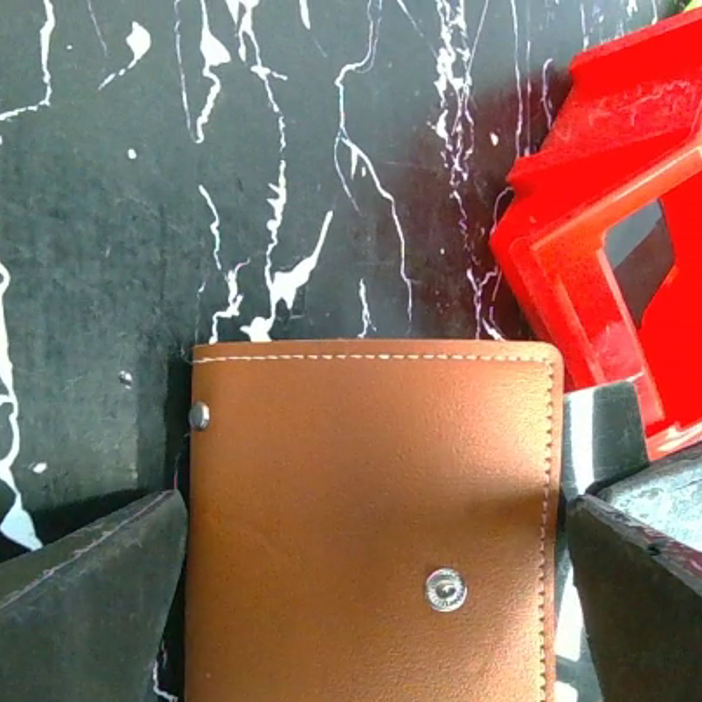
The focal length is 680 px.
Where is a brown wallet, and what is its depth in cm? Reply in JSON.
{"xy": [373, 478], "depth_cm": 14.3}
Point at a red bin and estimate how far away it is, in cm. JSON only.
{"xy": [668, 121], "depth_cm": 23.0}
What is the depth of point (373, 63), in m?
0.211
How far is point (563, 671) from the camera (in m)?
0.155
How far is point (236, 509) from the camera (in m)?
0.144
